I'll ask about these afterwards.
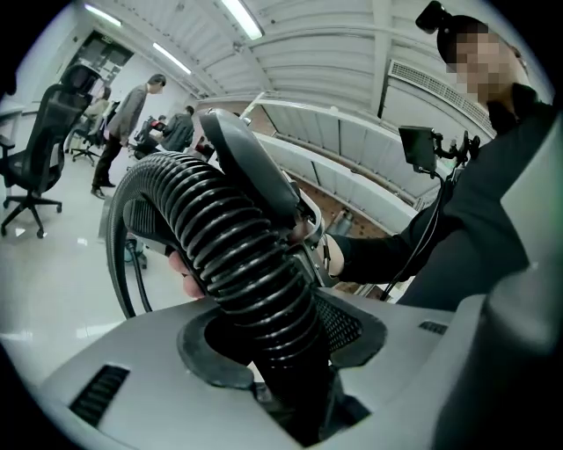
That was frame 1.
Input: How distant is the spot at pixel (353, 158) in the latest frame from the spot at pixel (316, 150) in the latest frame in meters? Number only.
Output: 0.51
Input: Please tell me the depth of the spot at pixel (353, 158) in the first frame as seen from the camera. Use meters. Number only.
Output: 1.28
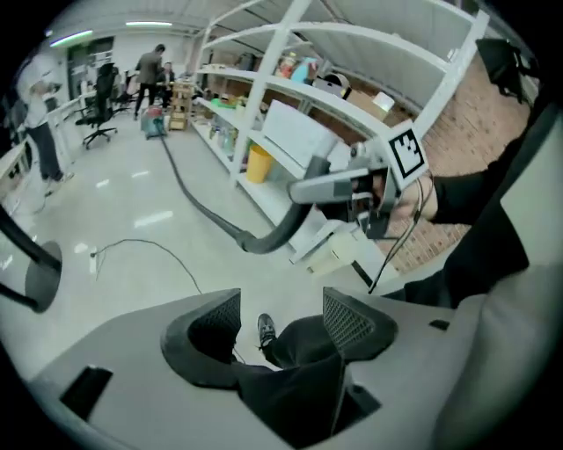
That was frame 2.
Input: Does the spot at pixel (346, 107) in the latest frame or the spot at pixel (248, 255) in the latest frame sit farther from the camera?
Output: spot at pixel (248, 255) in the latest frame
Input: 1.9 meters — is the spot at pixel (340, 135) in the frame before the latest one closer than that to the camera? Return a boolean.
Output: True
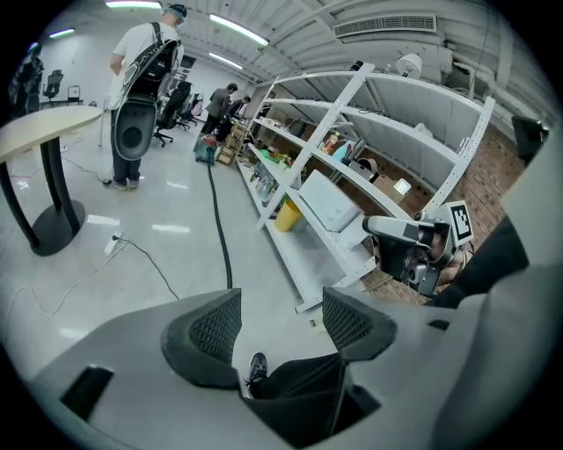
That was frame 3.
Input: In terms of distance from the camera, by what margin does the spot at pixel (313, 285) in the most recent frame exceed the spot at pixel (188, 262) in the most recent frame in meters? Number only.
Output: 0.28
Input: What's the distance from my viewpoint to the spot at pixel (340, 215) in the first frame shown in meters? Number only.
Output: 0.90
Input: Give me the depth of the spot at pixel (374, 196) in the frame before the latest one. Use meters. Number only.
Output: 0.14
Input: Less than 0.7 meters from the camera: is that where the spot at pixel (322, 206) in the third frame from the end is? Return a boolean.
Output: False
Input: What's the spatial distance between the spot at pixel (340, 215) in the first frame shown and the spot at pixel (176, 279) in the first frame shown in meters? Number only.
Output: 1.52
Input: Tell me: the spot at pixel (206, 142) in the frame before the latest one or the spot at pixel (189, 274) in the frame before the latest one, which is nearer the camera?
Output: spot at pixel (189, 274) in the frame before the latest one
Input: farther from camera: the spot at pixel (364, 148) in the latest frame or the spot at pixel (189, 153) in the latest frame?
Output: spot at pixel (189, 153) in the latest frame
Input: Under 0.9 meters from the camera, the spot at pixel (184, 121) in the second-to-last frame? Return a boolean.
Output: False
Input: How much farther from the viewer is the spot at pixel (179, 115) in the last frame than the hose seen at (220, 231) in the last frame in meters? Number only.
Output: 1.37
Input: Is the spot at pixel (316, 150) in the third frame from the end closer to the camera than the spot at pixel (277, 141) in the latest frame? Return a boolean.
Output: True
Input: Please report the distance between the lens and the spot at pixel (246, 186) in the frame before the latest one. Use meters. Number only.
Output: 1.26
